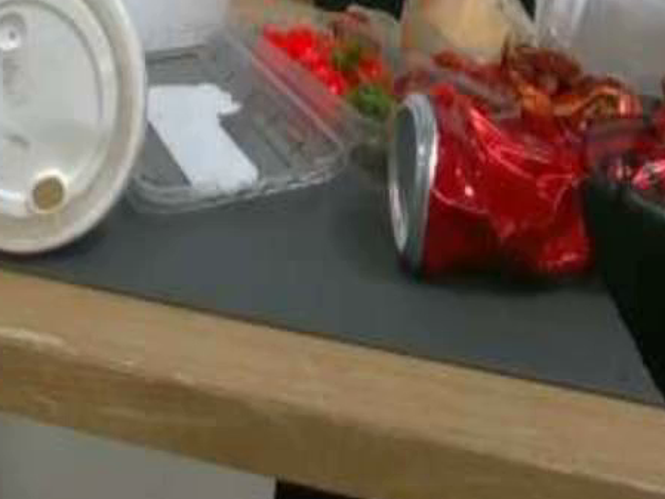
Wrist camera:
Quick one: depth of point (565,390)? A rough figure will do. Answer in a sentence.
Point (565,390) sits 26 centimeters from the camera.
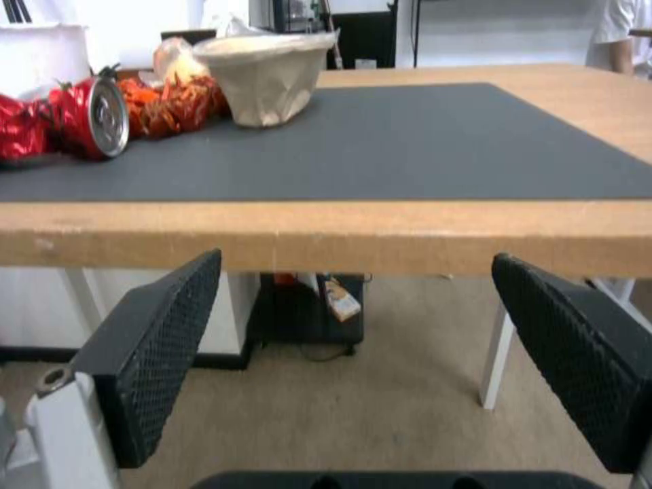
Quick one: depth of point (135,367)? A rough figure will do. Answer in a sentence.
Point (135,367) sits 7 centimeters from the camera.
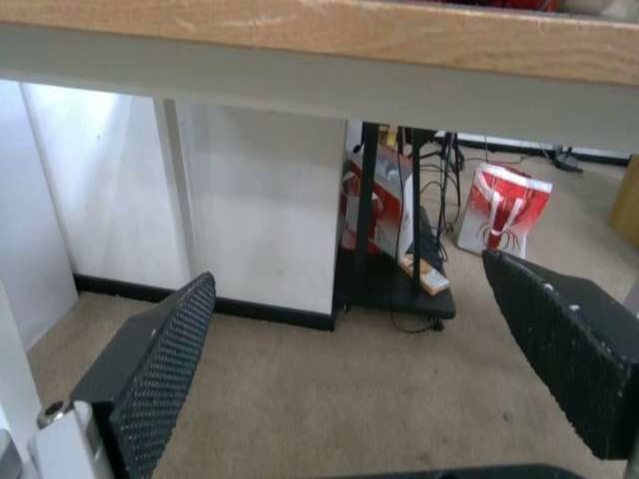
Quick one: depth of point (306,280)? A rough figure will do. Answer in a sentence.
Point (306,280) sits 105 centimeters from the camera.
